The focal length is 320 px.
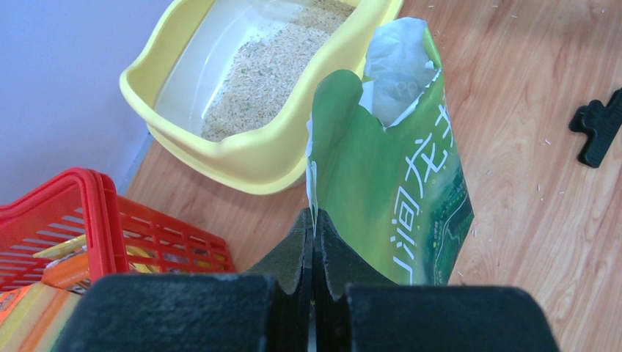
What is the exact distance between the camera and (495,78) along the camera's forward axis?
16.27 inches

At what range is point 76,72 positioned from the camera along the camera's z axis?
1.478 feet

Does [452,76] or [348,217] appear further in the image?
[452,76]

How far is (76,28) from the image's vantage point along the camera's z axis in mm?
431

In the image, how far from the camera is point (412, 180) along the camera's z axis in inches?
8.86

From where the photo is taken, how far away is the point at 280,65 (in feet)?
1.659

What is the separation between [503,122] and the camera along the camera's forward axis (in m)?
0.397

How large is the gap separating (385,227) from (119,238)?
203mm

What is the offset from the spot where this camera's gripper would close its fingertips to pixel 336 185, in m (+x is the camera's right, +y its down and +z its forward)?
(0.011, -0.014, 0.010)

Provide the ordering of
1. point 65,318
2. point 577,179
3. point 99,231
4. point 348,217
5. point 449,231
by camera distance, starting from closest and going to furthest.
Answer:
1. point 348,217
2. point 99,231
3. point 449,231
4. point 65,318
5. point 577,179

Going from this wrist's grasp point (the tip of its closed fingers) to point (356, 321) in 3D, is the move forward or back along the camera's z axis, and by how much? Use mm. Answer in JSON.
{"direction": "back", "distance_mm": 116}

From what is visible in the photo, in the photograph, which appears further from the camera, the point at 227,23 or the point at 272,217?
the point at 227,23

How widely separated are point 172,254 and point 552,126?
0.460 metres

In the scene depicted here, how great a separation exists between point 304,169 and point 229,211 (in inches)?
6.77

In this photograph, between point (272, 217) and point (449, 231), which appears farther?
point (272, 217)

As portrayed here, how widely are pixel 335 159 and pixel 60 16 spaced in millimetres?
473

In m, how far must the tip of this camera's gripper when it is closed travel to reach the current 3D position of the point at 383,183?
0.067

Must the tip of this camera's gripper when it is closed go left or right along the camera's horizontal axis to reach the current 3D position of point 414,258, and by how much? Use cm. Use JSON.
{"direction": "right", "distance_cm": 7.1}

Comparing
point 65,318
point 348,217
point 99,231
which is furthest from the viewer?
point 65,318

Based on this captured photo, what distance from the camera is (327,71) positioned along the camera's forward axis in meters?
0.336

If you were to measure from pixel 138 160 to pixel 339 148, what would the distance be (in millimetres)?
528

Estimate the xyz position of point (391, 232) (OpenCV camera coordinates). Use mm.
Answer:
(48, 34, 203)

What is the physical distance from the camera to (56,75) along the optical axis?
43.0cm

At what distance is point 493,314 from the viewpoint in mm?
32

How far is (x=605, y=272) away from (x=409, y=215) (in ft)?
0.881

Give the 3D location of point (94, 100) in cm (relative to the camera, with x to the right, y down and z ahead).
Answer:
(-34.4, -12.2, 48.5)

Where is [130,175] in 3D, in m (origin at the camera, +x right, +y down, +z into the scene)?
(-0.334, -0.006, 0.566)
